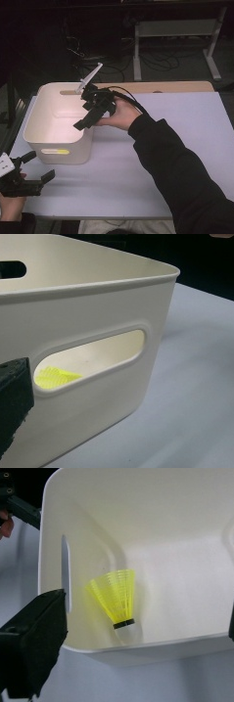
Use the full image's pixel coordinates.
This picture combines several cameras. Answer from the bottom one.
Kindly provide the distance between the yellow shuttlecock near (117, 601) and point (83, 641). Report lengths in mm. ~69 mm
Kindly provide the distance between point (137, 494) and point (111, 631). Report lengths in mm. ~170 mm
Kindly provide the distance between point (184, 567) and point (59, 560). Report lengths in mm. ~187 mm
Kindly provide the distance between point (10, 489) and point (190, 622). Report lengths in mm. ~256 mm
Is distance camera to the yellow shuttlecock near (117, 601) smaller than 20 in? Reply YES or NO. YES
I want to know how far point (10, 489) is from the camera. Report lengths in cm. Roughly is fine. Roughly 22 cm.
